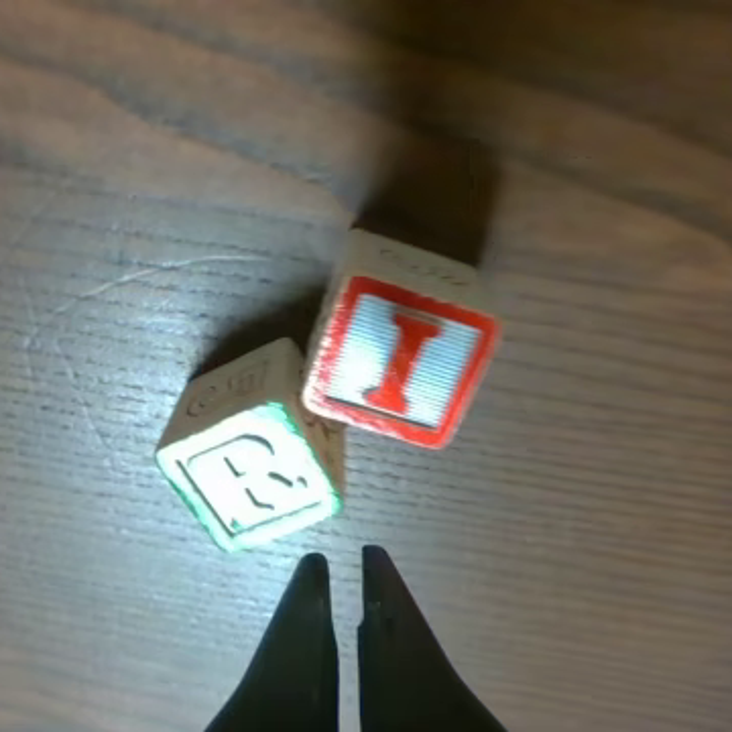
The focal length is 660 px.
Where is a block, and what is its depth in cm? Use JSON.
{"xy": [247, 454], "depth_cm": 13.1}
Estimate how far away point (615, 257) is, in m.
0.142
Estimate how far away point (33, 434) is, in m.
0.167
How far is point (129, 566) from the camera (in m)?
0.185
